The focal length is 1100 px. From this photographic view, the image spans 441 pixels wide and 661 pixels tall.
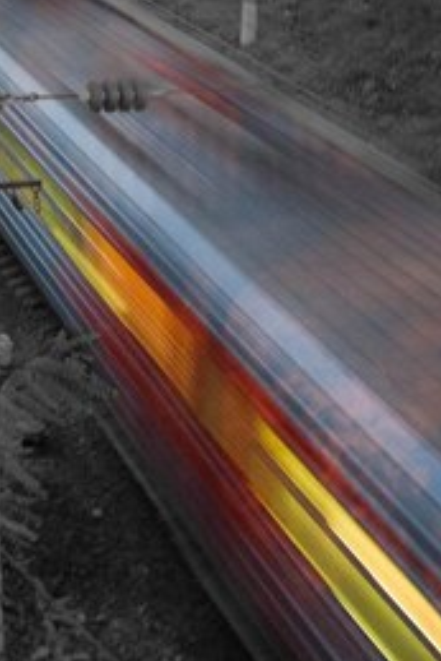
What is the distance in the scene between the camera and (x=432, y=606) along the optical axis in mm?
5064

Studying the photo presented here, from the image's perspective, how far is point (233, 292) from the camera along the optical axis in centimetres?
677

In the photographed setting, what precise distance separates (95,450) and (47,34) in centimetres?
454

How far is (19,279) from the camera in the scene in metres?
11.3

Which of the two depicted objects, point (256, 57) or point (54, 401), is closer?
point (54, 401)

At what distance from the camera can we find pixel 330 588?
5825mm

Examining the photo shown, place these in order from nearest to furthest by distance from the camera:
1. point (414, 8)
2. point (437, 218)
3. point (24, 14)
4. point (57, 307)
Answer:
point (437, 218) → point (57, 307) → point (24, 14) → point (414, 8)

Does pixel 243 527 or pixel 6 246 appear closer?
pixel 243 527

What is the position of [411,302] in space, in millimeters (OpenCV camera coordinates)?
(1115, -174, 6534)

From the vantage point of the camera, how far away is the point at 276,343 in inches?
249

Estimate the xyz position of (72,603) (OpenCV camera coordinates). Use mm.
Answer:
(-1046, 1891, 8014)

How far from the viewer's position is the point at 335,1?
21081 mm

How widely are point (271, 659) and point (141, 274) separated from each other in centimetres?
260

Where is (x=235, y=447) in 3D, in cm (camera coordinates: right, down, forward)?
(9, 68, 666)

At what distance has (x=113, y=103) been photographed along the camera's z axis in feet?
21.6

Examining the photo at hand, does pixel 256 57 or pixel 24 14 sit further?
pixel 256 57

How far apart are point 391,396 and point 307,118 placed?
4.45 metres

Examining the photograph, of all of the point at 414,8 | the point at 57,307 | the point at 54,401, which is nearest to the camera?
the point at 54,401

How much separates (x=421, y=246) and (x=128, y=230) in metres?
2.10

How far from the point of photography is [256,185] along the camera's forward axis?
796 centimetres

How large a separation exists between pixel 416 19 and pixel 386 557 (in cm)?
1540

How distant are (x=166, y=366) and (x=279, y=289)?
1187 mm

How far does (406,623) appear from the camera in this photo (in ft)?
17.1
